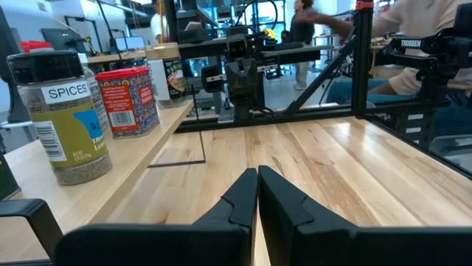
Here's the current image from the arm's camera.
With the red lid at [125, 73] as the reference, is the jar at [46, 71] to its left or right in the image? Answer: left
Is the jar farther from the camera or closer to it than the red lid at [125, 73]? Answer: closer
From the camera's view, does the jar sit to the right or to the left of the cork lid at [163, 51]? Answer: left
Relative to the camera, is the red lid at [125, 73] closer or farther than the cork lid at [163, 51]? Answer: closer
